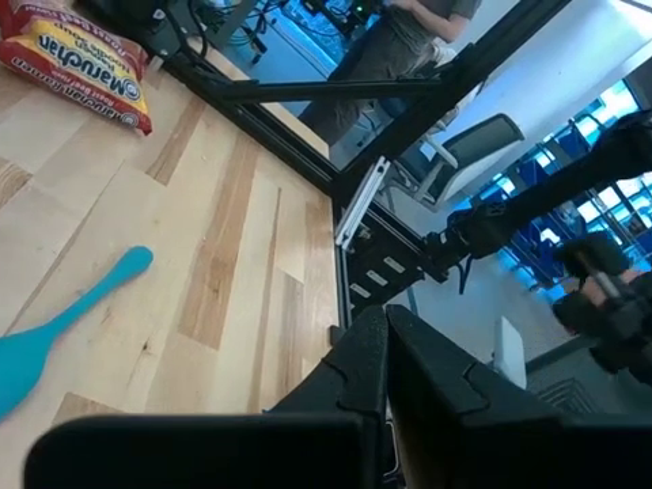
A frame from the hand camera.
**Question:** Camera-to-surface at [571, 139] range?
**Answer:** The camera is 386.9 cm from the surface at [571, 139].

**Question:** Next: the surface at [205, 249] or the grey office chair at [482, 136], which is closer to the camera?
**Answer:** The surface at [205, 249] is closer.

**Question:** From where this photo was taken, how far away is the surface at [617, 220]?
**Answer:** Somewhere near 417.5 cm.

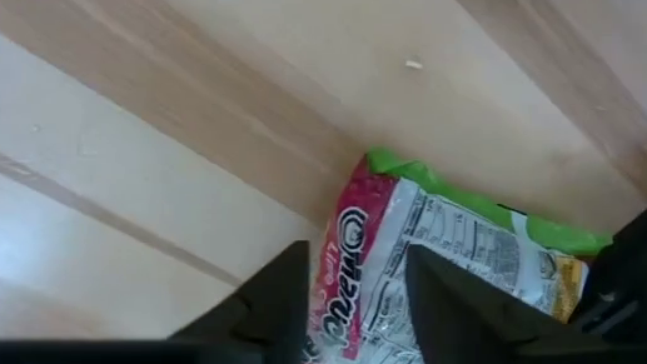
**Question:** Camera-to-surface at [433, 285] range?
**Answer:** The camera is 8.2 cm from the surface at [433, 285].

**Question:** Next: the pink-and-green food packet at [388, 273] or the surface at [117, 320], which is closer to the camera?
**Answer:** The pink-and-green food packet at [388, 273] is closer.

**Question:** From where this photo was taken, how far away is the surface at [149, 50]?
**Answer:** Somewhere near 12.2 cm.

